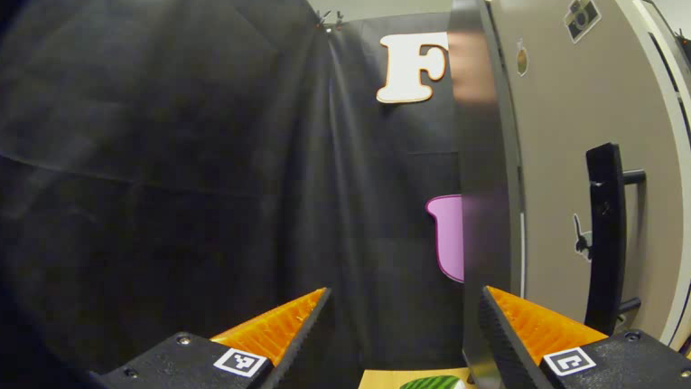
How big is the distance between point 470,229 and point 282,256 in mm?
419

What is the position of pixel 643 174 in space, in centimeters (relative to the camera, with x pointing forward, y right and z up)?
(9.9, 17.0, 0.6)

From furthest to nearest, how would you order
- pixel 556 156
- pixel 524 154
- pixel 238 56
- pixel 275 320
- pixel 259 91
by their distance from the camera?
pixel 259 91
pixel 238 56
pixel 524 154
pixel 556 156
pixel 275 320

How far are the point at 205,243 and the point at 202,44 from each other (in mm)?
331

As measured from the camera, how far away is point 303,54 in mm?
723

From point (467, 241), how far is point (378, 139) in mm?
431

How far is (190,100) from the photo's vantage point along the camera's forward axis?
347mm

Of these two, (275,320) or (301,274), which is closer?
(275,320)

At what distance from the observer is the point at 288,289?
645mm

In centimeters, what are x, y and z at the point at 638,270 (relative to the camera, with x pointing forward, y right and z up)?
(10.3, 17.4, -6.5)

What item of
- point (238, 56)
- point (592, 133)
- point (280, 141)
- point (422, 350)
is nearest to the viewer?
point (592, 133)

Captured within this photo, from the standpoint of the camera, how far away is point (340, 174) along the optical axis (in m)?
0.859

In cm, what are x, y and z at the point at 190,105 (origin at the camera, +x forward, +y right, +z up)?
(34.9, -22.7, 13.0)

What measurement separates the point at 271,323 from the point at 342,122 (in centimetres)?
81.0

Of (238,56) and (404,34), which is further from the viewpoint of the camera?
(404,34)

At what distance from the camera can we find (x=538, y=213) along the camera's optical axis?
268mm

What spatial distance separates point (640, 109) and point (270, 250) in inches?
24.16

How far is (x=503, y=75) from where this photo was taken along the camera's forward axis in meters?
0.315

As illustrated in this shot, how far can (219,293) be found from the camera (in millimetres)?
403

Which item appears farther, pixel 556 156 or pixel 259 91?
pixel 259 91

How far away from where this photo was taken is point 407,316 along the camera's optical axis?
80.3 centimetres

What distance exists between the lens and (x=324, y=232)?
0.803 meters

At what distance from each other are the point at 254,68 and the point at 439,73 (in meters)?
0.572
